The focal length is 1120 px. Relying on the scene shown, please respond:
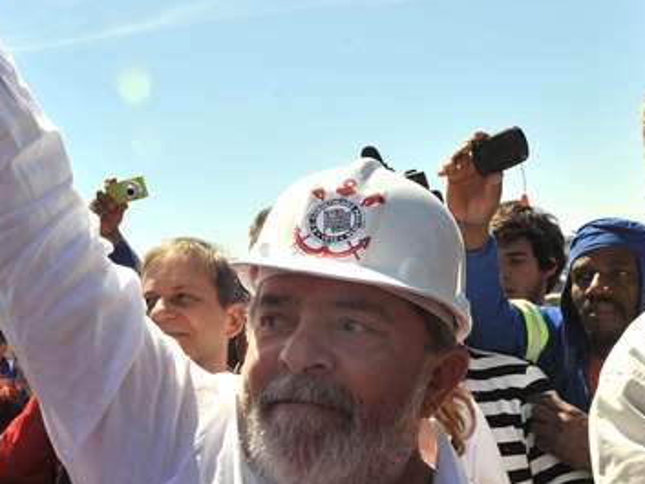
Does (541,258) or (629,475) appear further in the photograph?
(541,258)

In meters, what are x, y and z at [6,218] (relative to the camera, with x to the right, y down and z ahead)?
(-0.55, -0.04, 1.91)

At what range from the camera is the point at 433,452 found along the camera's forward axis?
2.64 metres

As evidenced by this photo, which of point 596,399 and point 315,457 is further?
point 596,399

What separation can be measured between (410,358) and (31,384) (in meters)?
0.76

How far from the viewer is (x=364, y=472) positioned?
85.9 inches

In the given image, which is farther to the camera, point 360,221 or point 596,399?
point 596,399

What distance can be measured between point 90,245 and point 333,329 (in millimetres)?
530

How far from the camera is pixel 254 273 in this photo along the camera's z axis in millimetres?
2381

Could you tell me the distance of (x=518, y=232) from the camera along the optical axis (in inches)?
216

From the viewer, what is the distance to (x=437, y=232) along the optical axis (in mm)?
2358

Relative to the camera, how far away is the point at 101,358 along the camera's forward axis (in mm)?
2012

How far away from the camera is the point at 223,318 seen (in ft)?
14.2

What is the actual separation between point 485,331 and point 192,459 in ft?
6.34

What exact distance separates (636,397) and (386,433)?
73 cm

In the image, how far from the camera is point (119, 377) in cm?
202

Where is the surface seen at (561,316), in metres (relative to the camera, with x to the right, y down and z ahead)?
(0.91, 0.28, 4.35)

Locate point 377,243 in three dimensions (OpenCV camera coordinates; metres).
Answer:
(0.11, 0.00, 2.27)

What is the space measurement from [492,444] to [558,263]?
2.45m

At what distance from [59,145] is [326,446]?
0.75 m

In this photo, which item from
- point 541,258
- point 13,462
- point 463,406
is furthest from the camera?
point 541,258

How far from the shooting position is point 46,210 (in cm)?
194

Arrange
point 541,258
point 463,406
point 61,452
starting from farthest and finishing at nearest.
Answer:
point 541,258 → point 463,406 → point 61,452
